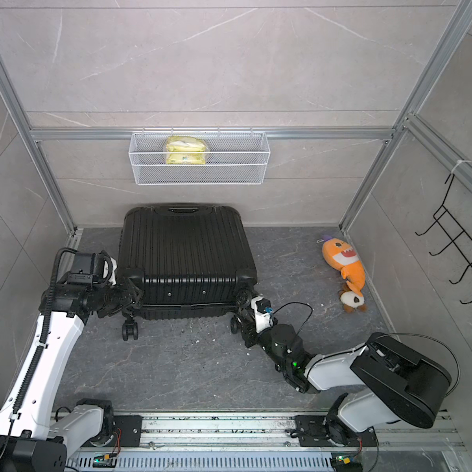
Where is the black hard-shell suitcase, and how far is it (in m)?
(183, 268), 0.786 m
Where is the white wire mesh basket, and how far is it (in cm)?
(172, 157), 88.2 cm
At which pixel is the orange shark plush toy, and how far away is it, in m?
(340, 255), 1.033 m
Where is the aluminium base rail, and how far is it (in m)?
(168, 436), 0.754 m
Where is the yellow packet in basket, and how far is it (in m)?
(180, 149), 0.895 m
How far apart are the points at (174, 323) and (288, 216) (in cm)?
67.8
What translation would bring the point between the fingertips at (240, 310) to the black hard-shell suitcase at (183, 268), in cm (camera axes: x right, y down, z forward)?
-16.9, -13.5, -8.6
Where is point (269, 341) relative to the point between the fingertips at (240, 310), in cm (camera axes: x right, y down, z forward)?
5.7, 5.4, -12.1
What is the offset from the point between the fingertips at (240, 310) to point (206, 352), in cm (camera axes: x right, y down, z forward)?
-10.3, 13.3, 1.7
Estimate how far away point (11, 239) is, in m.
0.89
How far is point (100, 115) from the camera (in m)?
0.91
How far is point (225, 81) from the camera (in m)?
0.83
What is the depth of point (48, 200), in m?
1.09
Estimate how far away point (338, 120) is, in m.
0.92
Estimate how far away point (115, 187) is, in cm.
111.3
